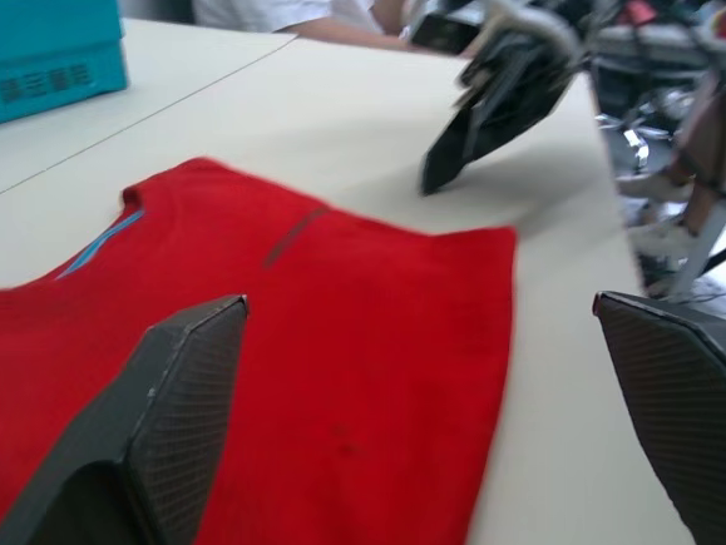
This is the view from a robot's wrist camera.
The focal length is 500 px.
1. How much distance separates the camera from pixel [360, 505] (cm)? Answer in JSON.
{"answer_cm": 15.2}
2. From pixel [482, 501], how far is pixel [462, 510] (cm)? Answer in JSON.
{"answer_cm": 1.1}
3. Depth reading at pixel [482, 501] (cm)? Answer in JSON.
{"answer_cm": 16.1}
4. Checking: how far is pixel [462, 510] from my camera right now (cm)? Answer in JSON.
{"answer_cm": 15.3}
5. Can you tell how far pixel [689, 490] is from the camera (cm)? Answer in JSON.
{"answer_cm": 7.1}
